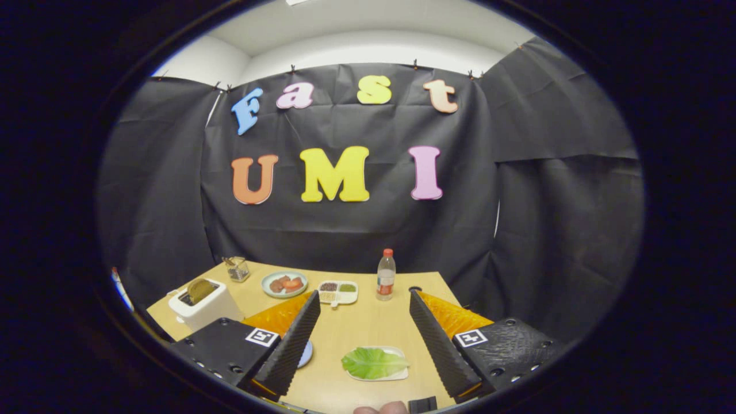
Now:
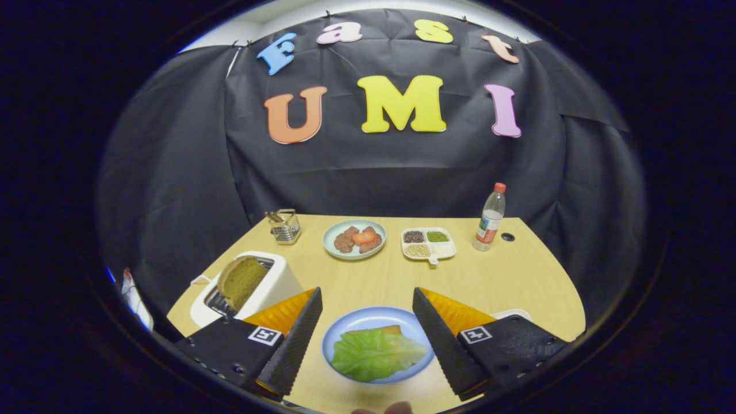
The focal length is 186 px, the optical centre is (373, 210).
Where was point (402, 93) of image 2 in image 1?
[334, 166]
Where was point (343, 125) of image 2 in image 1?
[288, 193]
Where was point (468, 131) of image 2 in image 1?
[388, 198]
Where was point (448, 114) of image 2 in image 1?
[372, 183]
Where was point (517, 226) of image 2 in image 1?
[430, 280]
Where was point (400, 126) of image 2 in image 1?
[331, 197]
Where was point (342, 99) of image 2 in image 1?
[288, 169]
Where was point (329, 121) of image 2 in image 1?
[278, 188]
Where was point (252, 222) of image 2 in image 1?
[216, 261]
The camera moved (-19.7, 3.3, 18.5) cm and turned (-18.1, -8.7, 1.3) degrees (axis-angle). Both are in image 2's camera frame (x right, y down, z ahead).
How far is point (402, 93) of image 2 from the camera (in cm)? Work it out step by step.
Match in image 1: (334, 166)
Lens distortion: too large to triangulate
Estimated depth ~ 60.4 cm
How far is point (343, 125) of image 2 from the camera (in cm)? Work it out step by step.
Match in image 1: (288, 193)
Lens distortion: too large to triangulate
Estimated depth ~ 69.7 cm
